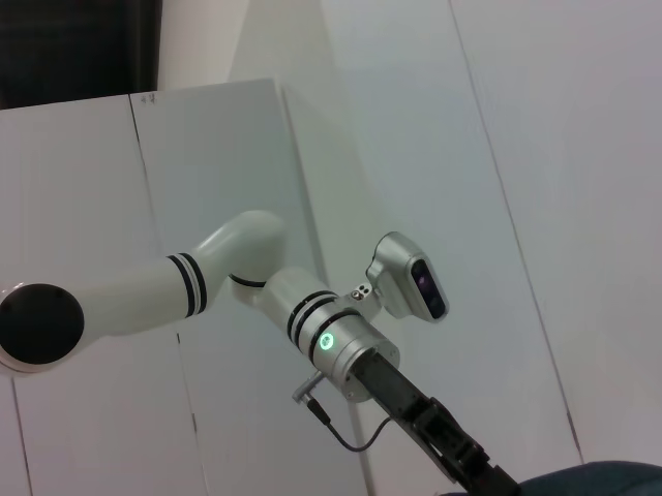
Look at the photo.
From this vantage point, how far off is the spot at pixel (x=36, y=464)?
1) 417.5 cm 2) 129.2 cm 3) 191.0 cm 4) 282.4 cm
2) 129.2 cm

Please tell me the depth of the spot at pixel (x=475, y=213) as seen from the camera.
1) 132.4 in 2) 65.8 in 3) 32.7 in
3) 32.7 in

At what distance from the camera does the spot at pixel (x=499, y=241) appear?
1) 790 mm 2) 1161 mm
1) 790 mm

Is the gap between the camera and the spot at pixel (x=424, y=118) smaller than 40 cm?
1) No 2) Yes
1) No

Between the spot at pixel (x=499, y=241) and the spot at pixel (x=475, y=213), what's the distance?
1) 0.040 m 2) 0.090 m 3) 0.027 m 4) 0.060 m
4) 0.060 m

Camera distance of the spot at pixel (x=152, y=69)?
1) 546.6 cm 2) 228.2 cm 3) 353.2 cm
3) 353.2 cm

